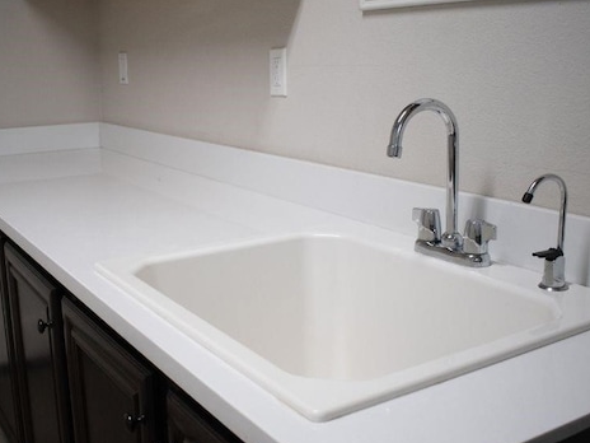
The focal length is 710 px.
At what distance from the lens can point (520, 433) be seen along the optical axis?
67 cm

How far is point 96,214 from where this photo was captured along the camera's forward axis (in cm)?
171

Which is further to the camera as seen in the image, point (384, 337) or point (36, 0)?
point (36, 0)

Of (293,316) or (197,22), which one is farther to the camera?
(197,22)

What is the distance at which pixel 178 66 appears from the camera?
2.16m

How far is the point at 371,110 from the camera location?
1448 millimetres

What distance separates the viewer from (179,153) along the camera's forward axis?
2.13 metres

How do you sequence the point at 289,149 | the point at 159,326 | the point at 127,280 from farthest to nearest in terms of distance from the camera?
1. the point at 289,149
2. the point at 127,280
3. the point at 159,326

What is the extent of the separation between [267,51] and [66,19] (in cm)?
124

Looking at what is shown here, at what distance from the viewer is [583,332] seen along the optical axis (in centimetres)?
91

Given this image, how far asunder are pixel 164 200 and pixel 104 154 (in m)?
0.79

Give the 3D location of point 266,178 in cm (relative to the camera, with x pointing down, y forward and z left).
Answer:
(-10, 175, 7)

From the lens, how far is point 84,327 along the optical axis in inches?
47.2

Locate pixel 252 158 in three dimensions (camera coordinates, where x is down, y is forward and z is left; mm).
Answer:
(-158, 1794, 107)

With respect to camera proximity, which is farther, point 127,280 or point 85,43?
point 85,43

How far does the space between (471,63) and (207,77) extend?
963mm

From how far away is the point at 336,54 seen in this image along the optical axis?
1520 mm

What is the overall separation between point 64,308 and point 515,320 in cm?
78

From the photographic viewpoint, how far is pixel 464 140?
4.12 ft

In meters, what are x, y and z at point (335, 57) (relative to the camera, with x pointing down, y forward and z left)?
(-0.35, 1.52, -0.08)

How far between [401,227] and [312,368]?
0.31 metres

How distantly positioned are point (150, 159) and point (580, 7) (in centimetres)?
155

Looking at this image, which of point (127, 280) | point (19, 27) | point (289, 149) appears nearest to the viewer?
point (127, 280)
